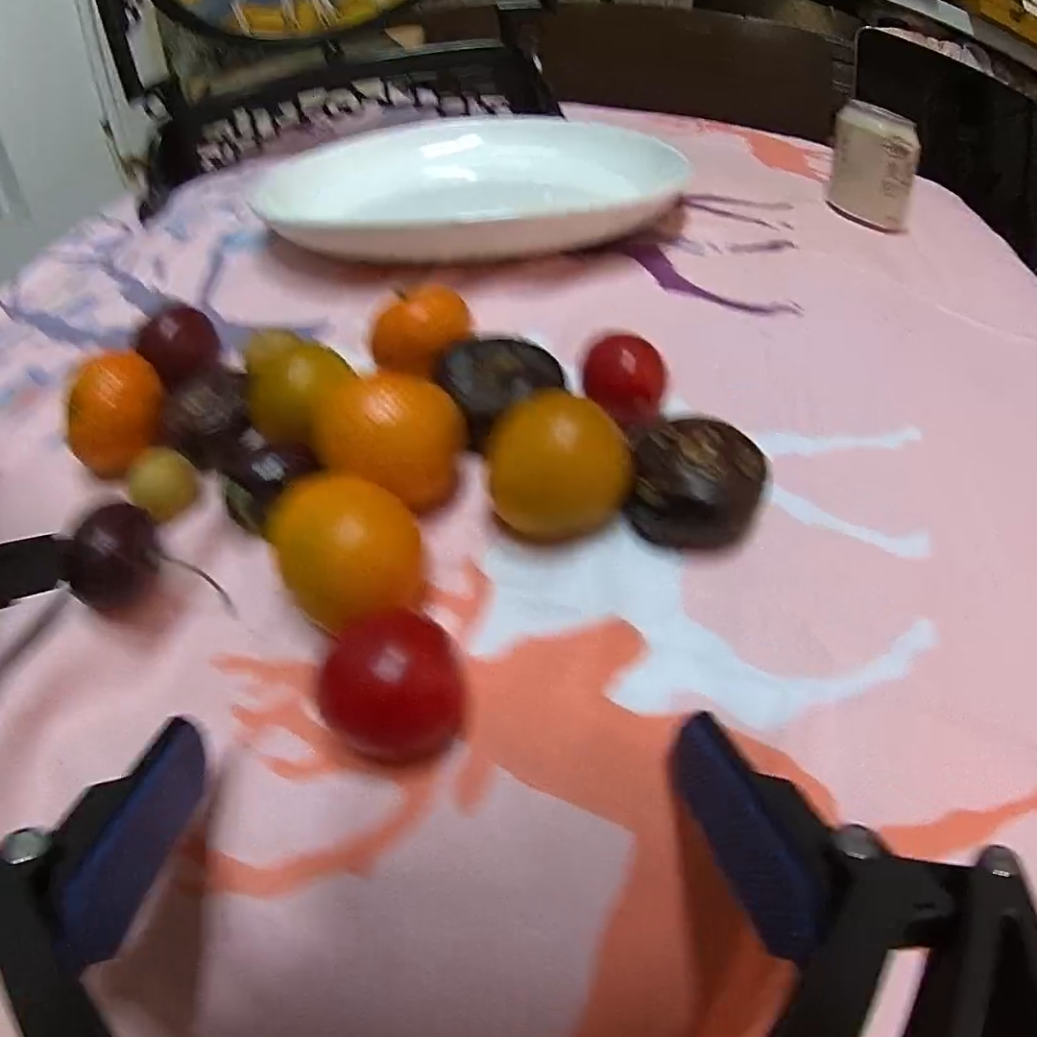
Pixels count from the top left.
Input: The small can at <875, 164> stays put; if you carried the tangerine at <390, 428> there, would you move it right or left across the image?
Output: Right
Input: To put the small can at <875, 164> where the white plate at <443, 190> is, should it go right or left in the photo?
Output: Left
Input: Measured against the small can at <875, 164>, does the red cherry tomato at <390, 680> sit left or right in the frame?
Output: Left
Input: Answer down or up: on screen, which way is the small can at <875, 164> from the red cherry tomato at <390, 680>?
Output: Up
Input: In this wrist-camera image, is the white plate at <443, 190> farther from the camera than the tangerine at <390, 428> or closer to it?
Output: Farther
Input: The red cherry tomato at <390, 680> stays where it is. Does the tangerine at <390, 428> need to move up or down in the image to get there?
Output: Down
Input: Image-space vertical direction needed to move the tangerine at <390, 428> onto the white plate at <443, 190>: up or down?
Output: Up
Input: Does the red cherry tomato at <390, 680> measure under 0.01 meters across? Return a boolean.
Output: False
